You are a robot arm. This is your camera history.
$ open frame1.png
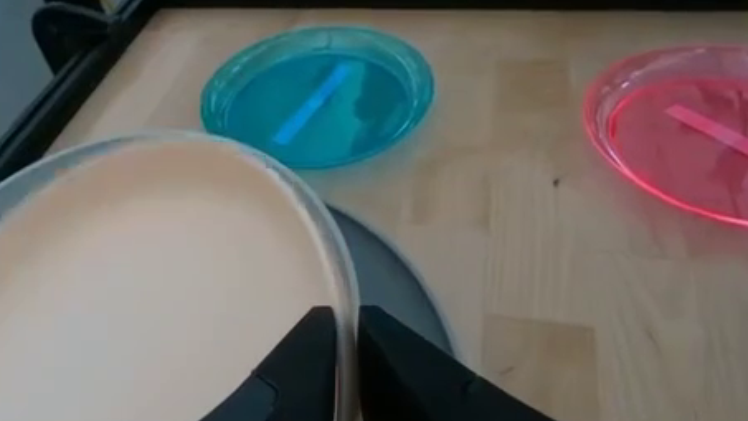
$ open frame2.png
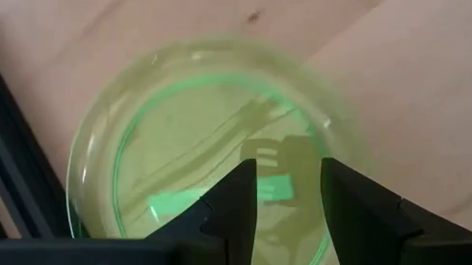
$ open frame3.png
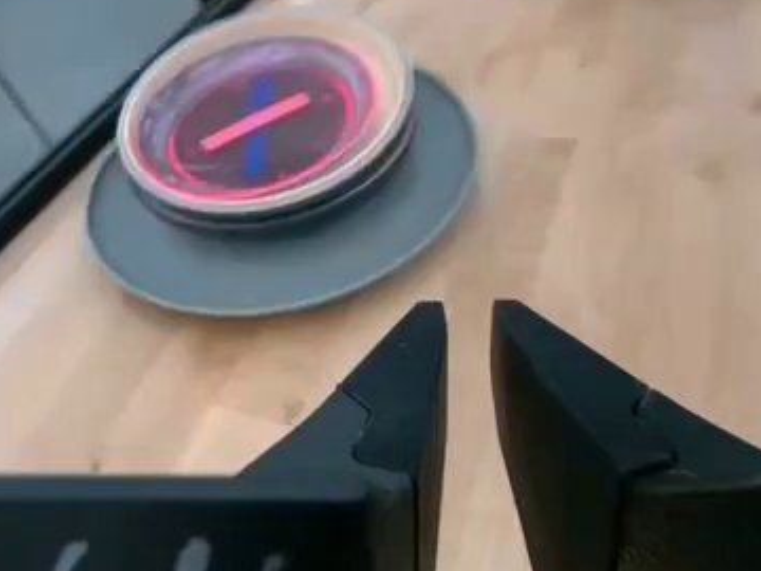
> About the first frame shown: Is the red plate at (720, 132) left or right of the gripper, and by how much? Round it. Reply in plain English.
It's 23 centimetres right.
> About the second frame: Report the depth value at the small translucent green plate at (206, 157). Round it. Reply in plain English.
About 16 centimetres.
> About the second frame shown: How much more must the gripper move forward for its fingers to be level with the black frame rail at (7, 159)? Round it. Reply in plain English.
6 centimetres in the pointing direction.
